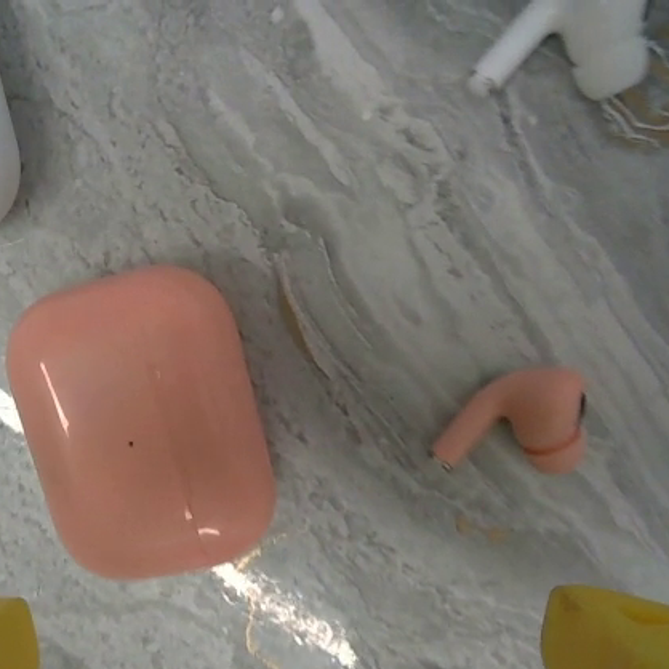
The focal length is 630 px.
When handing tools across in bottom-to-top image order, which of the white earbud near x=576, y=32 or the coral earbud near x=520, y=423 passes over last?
the white earbud

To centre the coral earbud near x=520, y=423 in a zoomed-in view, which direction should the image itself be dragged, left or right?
left

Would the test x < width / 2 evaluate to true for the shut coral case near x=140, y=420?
yes

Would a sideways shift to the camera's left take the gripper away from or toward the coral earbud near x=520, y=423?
away from

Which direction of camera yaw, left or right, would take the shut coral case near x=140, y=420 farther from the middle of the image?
right

